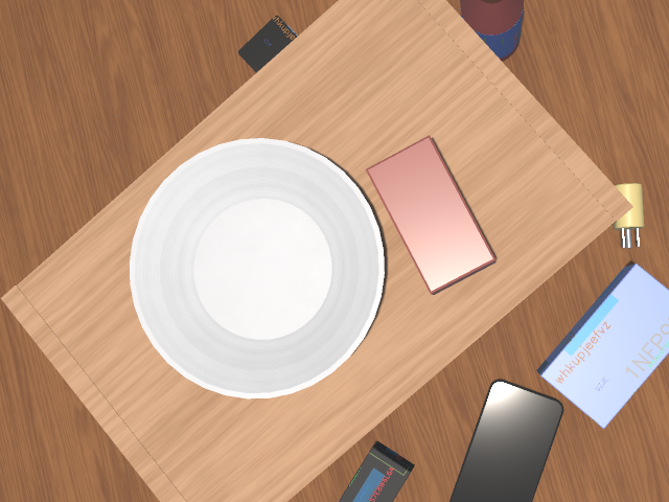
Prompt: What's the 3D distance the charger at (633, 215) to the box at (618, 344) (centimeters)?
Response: The actual distance between the charger at (633, 215) and the box at (618, 344) is close to 12.2 centimeters.

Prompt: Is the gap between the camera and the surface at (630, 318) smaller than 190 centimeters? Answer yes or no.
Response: yes

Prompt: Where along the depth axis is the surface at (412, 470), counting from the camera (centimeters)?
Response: In this image, the depth of the surface at (412, 470) is roughly 90.4 centimeters.

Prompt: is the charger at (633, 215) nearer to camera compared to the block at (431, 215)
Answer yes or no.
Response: no

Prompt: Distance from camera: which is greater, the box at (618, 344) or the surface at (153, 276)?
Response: Comparing the box at (618, 344) with the surface at (153, 276), the object at greater depth is the box at (618, 344).

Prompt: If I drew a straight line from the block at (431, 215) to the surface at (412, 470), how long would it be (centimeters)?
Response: The direct distance between the block at (431, 215) and the surface at (412, 470) works out to 44.9 centimeters.

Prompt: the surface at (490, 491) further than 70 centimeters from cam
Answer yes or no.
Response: yes

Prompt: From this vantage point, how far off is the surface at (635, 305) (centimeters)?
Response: The range from the camera to the surface at (635, 305) is 80.6 centimeters.

